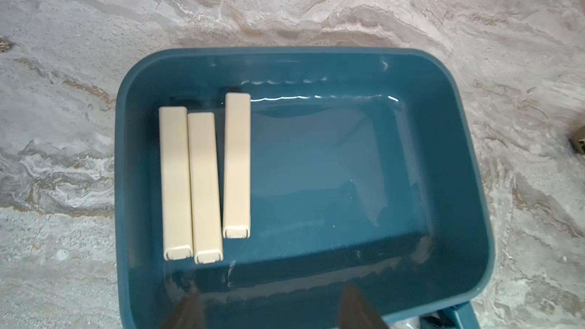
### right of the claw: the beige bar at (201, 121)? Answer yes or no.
no

